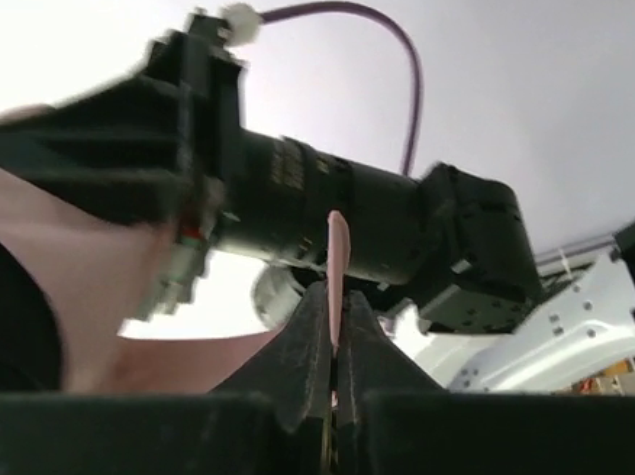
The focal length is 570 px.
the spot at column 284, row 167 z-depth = 245 millimeters
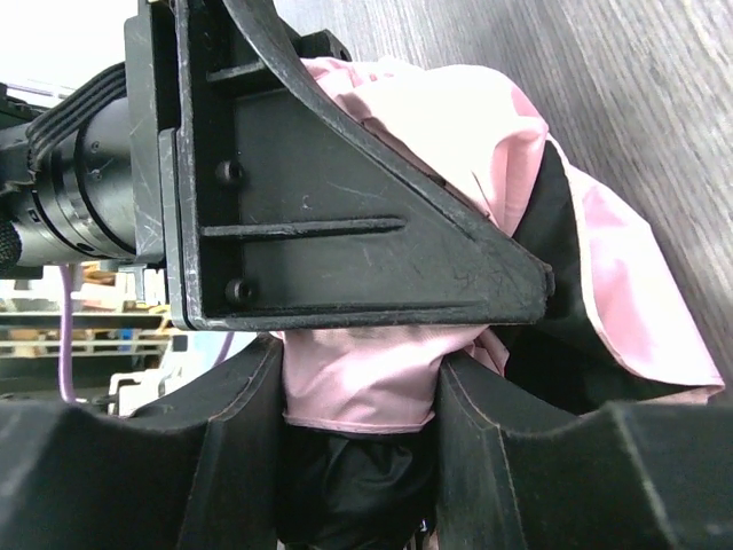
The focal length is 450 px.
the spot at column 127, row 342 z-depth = 3074 millimeters
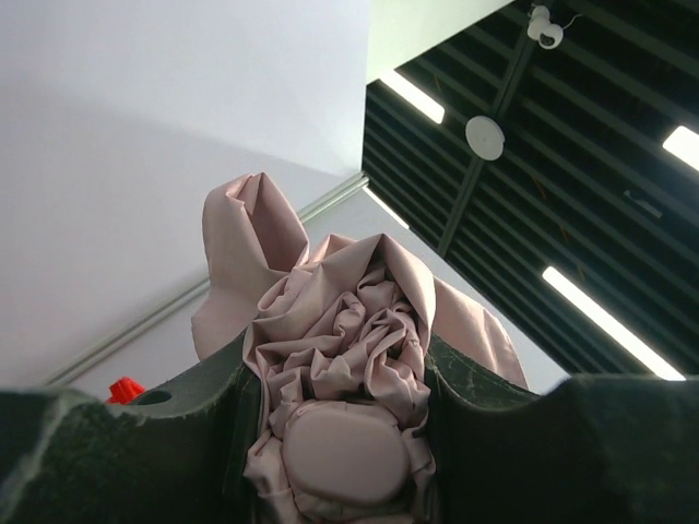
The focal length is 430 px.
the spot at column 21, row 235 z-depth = 613 millimeters
